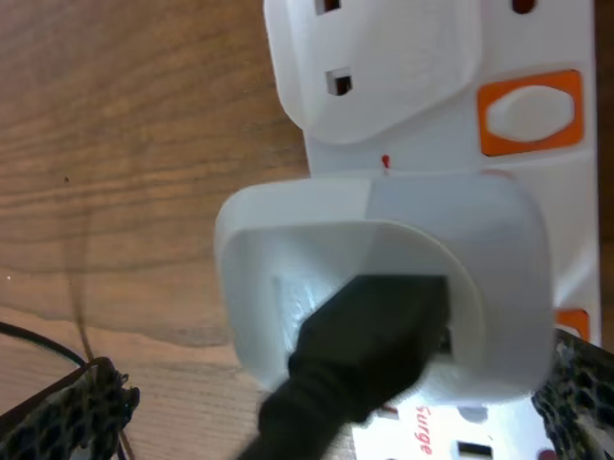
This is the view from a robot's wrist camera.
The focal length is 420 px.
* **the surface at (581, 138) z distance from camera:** 8.6 cm
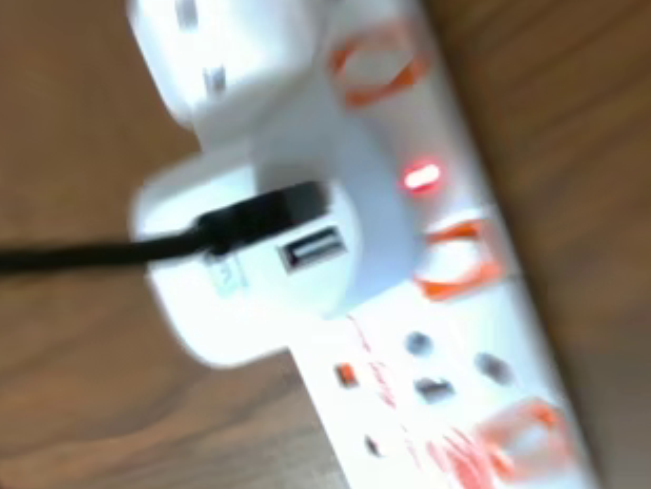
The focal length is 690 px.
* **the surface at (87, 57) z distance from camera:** 22.4 cm
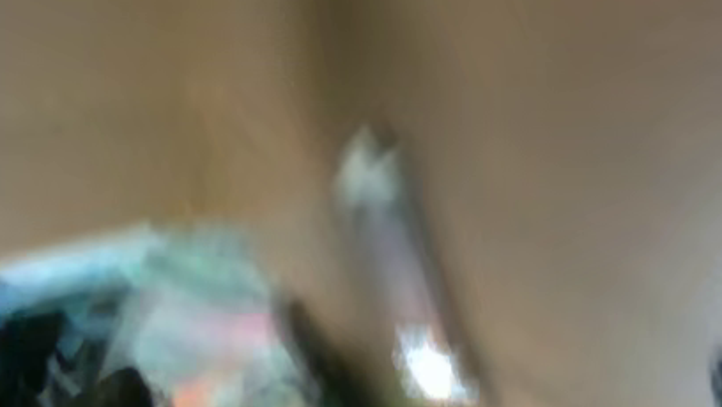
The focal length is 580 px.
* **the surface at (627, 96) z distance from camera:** 17.6 cm
